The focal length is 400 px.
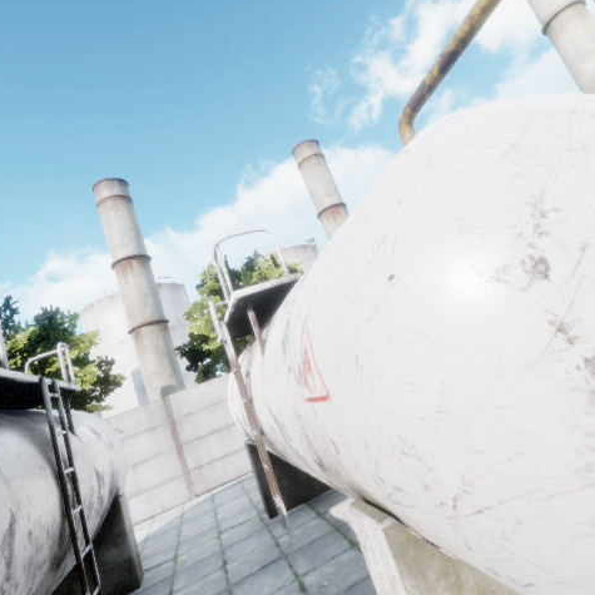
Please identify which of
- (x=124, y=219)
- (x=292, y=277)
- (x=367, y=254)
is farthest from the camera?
(x=124, y=219)

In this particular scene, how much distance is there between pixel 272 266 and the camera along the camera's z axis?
67.7 feet

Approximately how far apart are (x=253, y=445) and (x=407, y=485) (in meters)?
8.29

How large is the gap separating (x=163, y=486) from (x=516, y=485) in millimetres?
15681

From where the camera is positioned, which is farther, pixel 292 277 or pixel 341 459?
pixel 292 277

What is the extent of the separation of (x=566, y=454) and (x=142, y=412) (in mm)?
16075

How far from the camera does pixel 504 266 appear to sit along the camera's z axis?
1686 mm

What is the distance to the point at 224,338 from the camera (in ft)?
22.5

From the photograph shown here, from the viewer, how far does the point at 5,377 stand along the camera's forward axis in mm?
4785

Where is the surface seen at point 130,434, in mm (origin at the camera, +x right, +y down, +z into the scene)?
(-6117, 4952, 15353)

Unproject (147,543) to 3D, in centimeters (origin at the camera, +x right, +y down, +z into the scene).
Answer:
(-415, 673, 1180)

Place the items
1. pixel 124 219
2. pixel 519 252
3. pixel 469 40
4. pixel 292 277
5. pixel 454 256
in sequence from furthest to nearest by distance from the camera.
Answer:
pixel 124 219, pixel 292 277, pixel 469 40, pixel 454 256, pixel 519 252

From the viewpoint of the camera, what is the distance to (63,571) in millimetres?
6077

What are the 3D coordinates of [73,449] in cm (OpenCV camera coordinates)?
(-362, 242, 678)

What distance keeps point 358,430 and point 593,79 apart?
32.2 m

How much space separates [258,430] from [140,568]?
5.29m

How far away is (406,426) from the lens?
1920 millimetres

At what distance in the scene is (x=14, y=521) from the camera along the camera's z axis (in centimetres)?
416

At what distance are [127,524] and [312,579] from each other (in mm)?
4658

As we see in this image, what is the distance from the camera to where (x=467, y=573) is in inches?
110

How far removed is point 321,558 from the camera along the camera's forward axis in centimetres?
678

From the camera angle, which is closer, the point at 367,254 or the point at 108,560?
the point at 367,254
